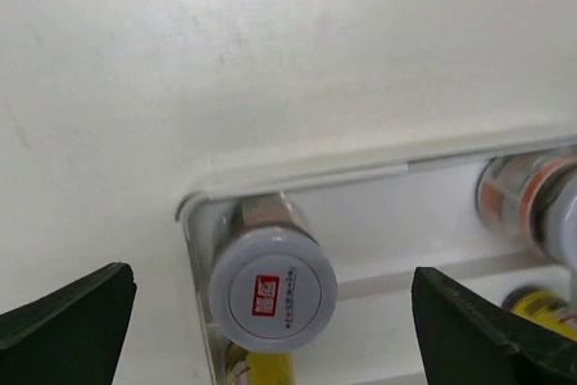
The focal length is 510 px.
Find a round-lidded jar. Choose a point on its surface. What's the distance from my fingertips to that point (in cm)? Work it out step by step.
Where the fingertips would meet: at (269, 277), depth ≈ 14.9 cm
Round-lidded jar: at (273, 282), depth ≈ 23.2 cm
Forward = object depth - fingertip depth = 23.2 - 14.9 = 8.3 cm
Right of the fingertips ≈ -0.1 cm
Down from the fingertips ≈ 1.2 cm
Total distance = √(forward² + right² + down²) = √(8.3² + (-0.1)² + 1.2²) = 8.4 cm
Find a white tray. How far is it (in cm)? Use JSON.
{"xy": [390, 212], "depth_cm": 33.7}
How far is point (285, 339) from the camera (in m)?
0.239
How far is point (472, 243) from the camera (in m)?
0.349
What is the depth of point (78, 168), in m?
0.320
